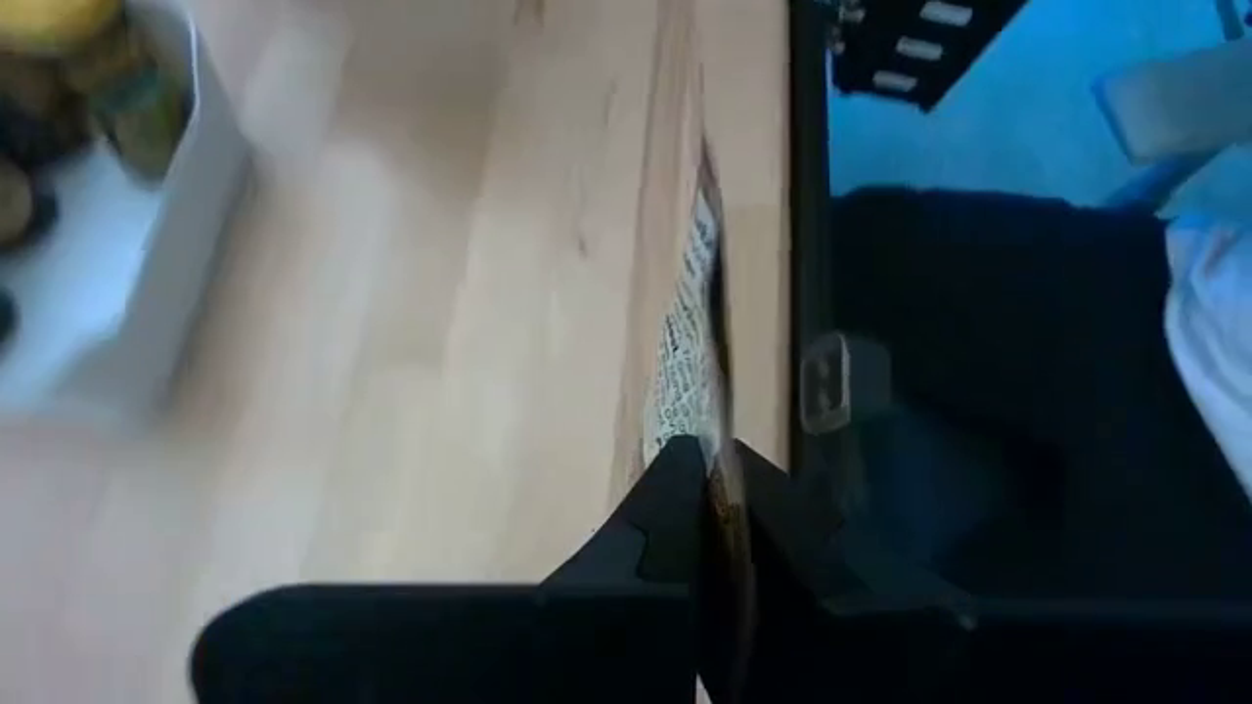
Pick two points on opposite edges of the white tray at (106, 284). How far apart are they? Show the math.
Real size: about 8.6 cm
Edges: (59, 202), (215, 262)
Size in pixels = sqrt((215 - 59)^2 + (262 - 202)^2) = 167 px
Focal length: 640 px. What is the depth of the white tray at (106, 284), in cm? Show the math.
Depth = focal length * real size / size in pixels = 640 * 8.6 / 167 = 33.0 cm
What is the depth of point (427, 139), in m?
0.377
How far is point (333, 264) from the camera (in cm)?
34.3
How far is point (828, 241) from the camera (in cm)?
39.8
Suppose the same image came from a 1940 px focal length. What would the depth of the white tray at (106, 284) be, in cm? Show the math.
Depth = focal length * real size / size in pixels = 1940 * 8.6 / 167 = 99.9 cm
